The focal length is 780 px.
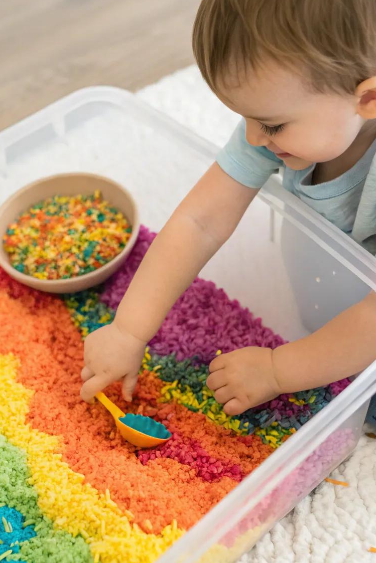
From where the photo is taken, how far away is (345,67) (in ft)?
2.05

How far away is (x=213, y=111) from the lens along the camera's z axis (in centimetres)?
133

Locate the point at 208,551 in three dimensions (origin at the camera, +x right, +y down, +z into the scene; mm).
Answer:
(17, 236, 684)

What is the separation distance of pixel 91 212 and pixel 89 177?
65 mm

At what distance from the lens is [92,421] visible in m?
0.86

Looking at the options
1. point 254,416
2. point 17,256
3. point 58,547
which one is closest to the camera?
point 58,547

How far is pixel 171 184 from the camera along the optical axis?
1.15 m

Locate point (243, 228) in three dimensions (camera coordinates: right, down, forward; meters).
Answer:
(0.08, -0.07, 1.09)

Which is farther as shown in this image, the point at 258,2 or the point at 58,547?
the point at 58,547

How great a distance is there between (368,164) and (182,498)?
387 mm

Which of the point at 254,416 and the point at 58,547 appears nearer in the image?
the point at 58,547

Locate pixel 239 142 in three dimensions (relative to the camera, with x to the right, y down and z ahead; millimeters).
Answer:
(57, -155, 858)

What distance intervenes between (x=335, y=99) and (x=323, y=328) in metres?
0.26

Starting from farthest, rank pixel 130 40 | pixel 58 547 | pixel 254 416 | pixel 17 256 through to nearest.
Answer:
pixel 130 40 → pixel 17 256 → pixel 254 416 → pixel 58 547

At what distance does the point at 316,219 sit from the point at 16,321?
40cm

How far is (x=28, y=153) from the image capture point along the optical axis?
1104 millimetres

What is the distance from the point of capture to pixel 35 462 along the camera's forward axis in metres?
0.81

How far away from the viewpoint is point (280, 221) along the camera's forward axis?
107cm

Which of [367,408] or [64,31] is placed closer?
[367,408]

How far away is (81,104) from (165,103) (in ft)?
0.94

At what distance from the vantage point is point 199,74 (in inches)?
55.8

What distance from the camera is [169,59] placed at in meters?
1.49

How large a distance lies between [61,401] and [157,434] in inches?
5.1
